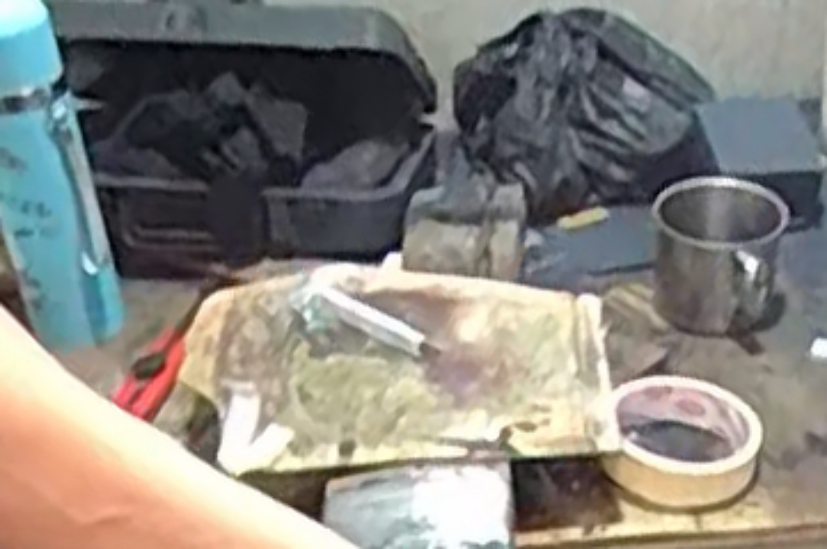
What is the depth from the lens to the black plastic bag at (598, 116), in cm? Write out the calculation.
Edge pixels: (452, 97), (713, 97)
Real size across the line of sight ~ 19.6 cm
Size in the image = 713 - 452 = 261 px
Focal length ~ 1470 px
Distance = focal length * real size / size in the image = 1470 * 19.6 / 261 = 110.4 cm
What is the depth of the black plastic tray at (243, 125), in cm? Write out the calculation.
Edge pixels: (70, 86), (436, 86)
Real size across the line of sight ~ 25.6 cm
Size in the image = 436 - 70 = 366 px
Distance = focal length * real size / size in the image = 1470 * 25.6 / 366 = 102.8 cm
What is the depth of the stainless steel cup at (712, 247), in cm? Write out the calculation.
Edge pixels: (720, 175), (720, 338)
Real size across the line of sight ~ 10.6 cm
Size in the image = 338 - 175 = 163 px
Distance = focal length * real size / size in the image = 1470 * 10.6 / 163 = 95.6 cm
